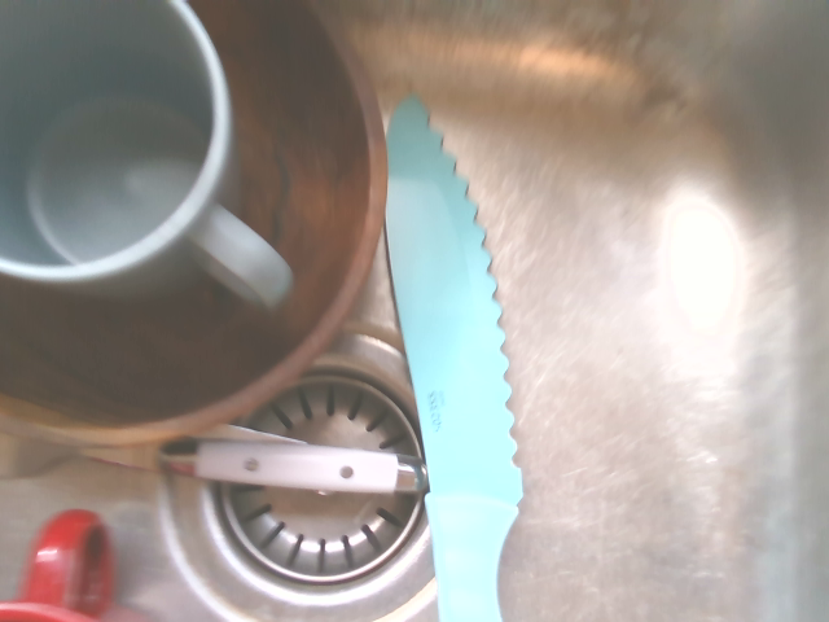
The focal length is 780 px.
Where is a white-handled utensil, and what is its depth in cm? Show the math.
Position in the image: (305, 467)
Endpoints: (26, 446), (423, 465)
Size in pixels = sqrt((423 - 26)^2 + (465 - 446)^2) = 397 px
True size ≈ 14.0 cm
Distance from the camera = focal length * true size / size in pixels = 780 * 14.0 / 397 = 27.5 cm
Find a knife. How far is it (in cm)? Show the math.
Position in the image: (455, 376)
Endpoints: (409, 366), (501, 353)
Size in pixels = sqrt((501 - 409)^2 + (366 - 353)^2) = 93 px
True size ≈ 3.6 cm
Distance from the camera = focal length * true size / size in pixels = 780 * 3.6 / 93 = 30.2 cm
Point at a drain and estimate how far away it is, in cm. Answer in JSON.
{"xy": [316, 518], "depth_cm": 29.9}
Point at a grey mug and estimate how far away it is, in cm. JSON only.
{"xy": [109, 156], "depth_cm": 28.0}
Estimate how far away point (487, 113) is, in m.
0.310
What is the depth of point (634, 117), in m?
0.313
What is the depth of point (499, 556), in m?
0.293
